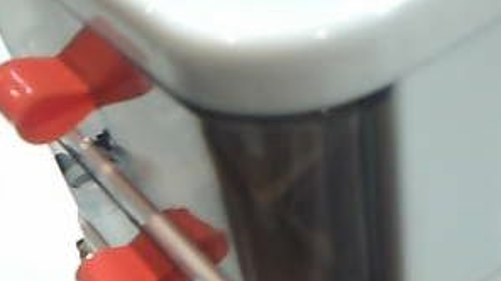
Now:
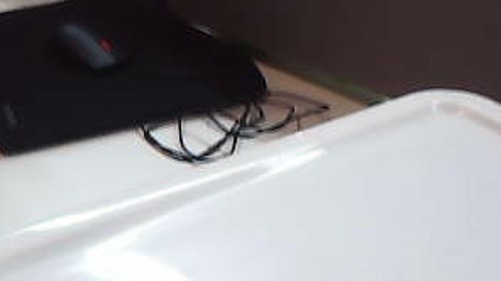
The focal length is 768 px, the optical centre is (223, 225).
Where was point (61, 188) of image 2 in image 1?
hidden
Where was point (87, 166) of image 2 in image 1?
out of view
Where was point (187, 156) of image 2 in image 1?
out of view
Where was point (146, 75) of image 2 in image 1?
out of view
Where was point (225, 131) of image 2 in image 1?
out of view
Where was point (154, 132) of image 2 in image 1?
out of view
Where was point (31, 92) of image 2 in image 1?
out of view
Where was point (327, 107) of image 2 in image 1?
out of view
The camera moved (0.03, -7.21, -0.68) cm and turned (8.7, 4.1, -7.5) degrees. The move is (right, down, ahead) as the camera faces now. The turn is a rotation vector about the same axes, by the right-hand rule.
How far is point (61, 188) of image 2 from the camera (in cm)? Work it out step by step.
Match in image 1: hidden, so can't triangulate
Estimated depth ≈ 65.7 cm
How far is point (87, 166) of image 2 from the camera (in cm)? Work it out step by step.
Match in image 1: out of view, so can't triangulate
Estimated depth ≈ 68.7 cm
